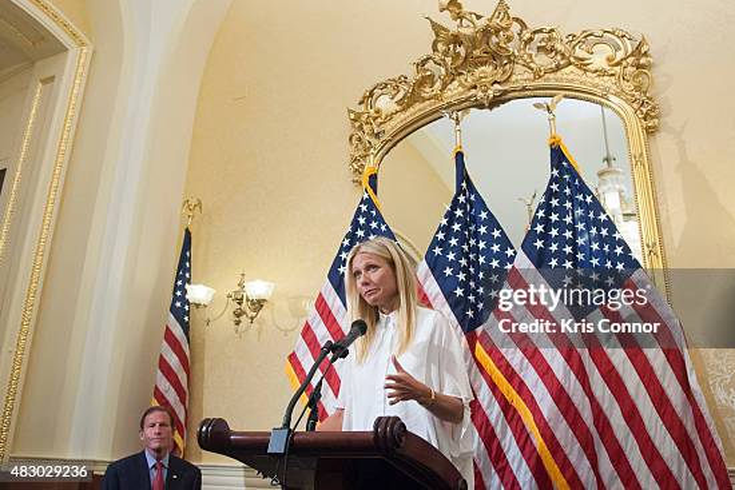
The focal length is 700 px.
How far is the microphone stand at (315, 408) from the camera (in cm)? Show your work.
Edges: (320, 379), (314, 430)
Real span parallel to the image plane ≈ 13.4 cm
Apparent span = √((320 − 314)² + (430 − 379)²) = 51 px
Distance = focal length × real span / apparent span = 700 × 13.4 / 51 = 183.9 cm
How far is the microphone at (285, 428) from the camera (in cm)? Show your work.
Edges: (357, 320), (270, 453)
Real span parallel to the image plane ≈ 37.1 cm
Apparent span = √((357 − 270)² + (453 − 320)²) = 159 px
Distance = focal length × real span / apparent span = 700 × 37.1 / 159 = 163.3 cm
